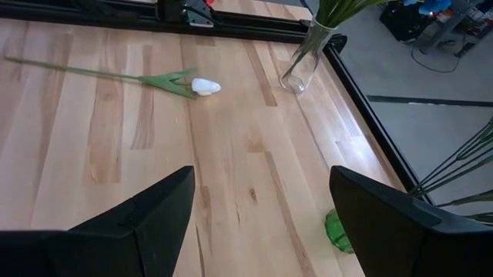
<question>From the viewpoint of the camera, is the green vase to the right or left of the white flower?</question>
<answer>right</answer>
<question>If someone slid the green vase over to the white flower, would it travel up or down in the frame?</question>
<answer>up</answer>
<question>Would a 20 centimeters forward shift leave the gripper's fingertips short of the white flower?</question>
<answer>Yes</answer>
